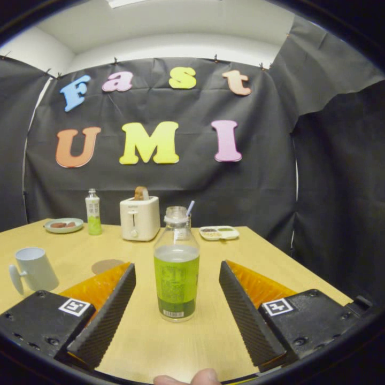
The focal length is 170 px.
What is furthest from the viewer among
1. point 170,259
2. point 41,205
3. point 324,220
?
point 41,205

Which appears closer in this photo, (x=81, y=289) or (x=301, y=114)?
(x=81, y=289)

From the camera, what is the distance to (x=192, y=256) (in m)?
0.178

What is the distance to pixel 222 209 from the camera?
3.006 feet

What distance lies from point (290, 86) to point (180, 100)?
0.719 meters

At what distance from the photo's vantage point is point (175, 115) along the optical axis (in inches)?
36.12

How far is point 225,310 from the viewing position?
214mm

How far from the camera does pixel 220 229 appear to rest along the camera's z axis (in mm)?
694

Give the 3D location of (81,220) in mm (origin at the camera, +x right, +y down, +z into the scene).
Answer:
(-581, 168, 760)

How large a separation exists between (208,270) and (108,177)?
0.772 metres

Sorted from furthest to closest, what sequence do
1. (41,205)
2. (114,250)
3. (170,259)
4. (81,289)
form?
1. (41,205)
2. (114,250)
3. (170,259)
4. (81,289)

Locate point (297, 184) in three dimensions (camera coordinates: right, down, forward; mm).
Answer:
(605, -57, 854)

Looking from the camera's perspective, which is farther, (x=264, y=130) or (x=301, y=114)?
(x=264, y=130)

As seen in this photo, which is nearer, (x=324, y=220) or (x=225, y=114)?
(x=324, y=220)

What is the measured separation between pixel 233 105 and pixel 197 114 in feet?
0.798

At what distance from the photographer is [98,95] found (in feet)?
2.804

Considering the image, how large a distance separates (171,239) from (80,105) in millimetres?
1236

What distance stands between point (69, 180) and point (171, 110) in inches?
30.79

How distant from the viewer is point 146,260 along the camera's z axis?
433 millimetres

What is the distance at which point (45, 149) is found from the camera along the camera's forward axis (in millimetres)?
797

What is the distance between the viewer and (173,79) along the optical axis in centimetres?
90.8

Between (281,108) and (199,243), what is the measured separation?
103.6cm

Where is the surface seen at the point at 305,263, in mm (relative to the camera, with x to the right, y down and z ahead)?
(620, 432, 701)
